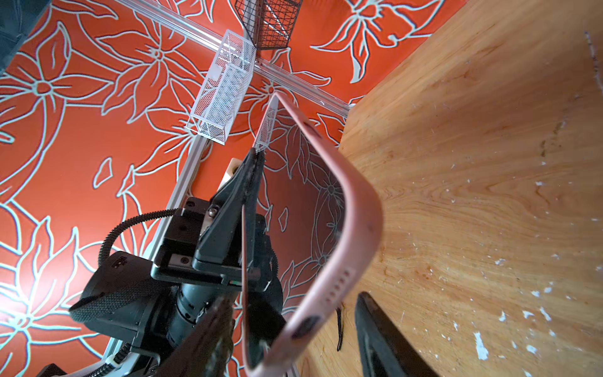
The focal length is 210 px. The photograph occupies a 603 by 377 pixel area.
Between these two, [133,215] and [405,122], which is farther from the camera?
[133,215]

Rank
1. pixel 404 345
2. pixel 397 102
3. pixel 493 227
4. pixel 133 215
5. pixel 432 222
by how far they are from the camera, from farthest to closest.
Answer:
pixel 133 215
pixel 397 102
pixel 432 222
pixel 493 227
pixel 404 345

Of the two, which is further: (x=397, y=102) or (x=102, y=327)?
(x=397, y=102)

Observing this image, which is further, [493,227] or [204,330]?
[493,227]

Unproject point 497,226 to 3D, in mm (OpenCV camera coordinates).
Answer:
(203, 40, 210)

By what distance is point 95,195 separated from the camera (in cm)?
57.6

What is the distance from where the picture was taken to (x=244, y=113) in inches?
28.26

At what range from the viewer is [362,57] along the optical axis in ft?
1.91

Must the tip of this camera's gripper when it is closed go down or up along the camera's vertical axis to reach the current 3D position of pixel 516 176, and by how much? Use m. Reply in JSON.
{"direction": "up", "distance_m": 0.058}

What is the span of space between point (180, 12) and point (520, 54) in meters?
0.82

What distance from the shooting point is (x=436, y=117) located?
1.123 feet

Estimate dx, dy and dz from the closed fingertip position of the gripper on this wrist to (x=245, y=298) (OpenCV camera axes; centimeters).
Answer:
(-2.5, 0.3, 1.0)

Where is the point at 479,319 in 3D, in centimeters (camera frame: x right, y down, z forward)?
(17.4, 11.9, 19.9)

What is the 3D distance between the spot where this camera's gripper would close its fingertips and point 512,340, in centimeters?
20.7

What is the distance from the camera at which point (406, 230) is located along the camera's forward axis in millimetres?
319

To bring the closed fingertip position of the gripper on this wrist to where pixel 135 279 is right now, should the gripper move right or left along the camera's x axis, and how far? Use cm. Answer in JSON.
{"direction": "left", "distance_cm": 15.5}

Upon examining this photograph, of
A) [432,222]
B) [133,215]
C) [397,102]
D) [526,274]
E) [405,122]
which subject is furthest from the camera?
[133,215]

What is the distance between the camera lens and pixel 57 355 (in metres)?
0.52

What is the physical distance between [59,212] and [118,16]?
0.56 metres

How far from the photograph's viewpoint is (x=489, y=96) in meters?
0.27

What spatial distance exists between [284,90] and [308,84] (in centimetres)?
9.0

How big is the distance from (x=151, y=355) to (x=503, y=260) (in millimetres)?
361

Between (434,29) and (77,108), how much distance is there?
3.052 ft

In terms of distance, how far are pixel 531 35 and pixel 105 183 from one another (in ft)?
2.90

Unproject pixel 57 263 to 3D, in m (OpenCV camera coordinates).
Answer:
(-0.608, 0.189, 0.539)

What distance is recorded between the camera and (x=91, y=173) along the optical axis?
0.58 meters

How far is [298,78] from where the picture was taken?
2.457 feet
